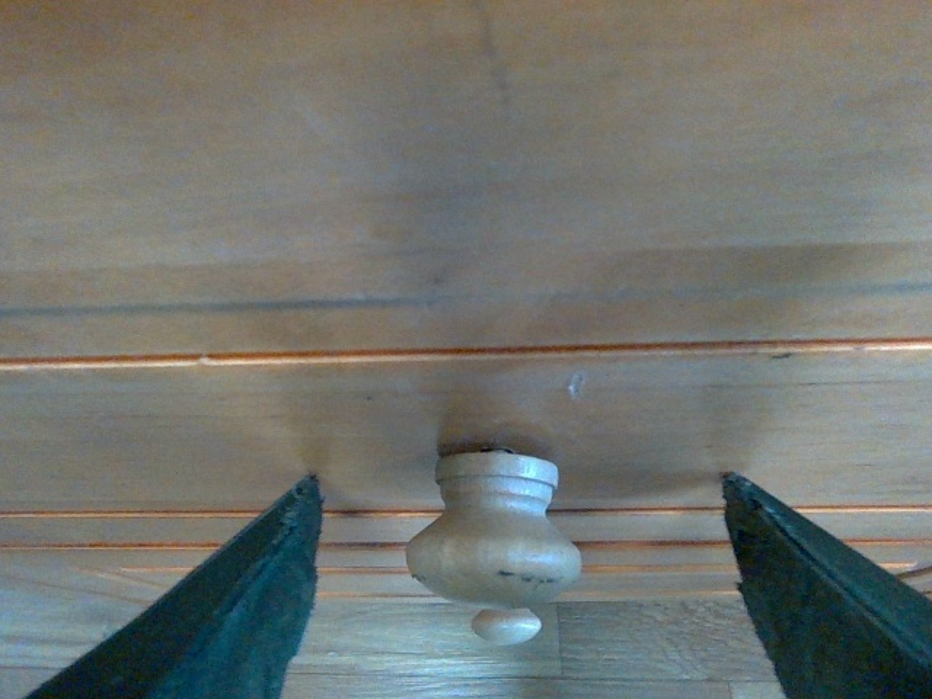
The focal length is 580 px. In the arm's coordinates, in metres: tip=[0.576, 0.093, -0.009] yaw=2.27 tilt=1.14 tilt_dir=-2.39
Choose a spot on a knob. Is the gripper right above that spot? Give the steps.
Knob: at (495, 543)
Going straight down, the gripper lands at: (512, 486)
Offset right in the picture ≈ -0.003 m
Offset up in the picture ≈ -0.016 m
Picture right, in the arm's axes = (cos(yaw), sin(yaw)) = (cos(2.27), sin(2.27)) = (-0.644, 0.765)
Picture up, in the arm's axes = (-sin(yaw), cos(yaw)) = (-0.765, -0.644)
Move = offset right * picture right + offset up * picture up = -0.003 * (-0.644, 0.765) + (-0.016) * (-0.765, -0.644) = (0.014, 0.008) m
Target = tip + move = (0.576, 0.093) + (0.014, 0.008) = (0.590, 0.101) m
Length of the move = sqrt(0.014^2 + 0.008^2) = 0.016 m
Lined up (within 0.02 m)? 0.016 < 0.02, so yes
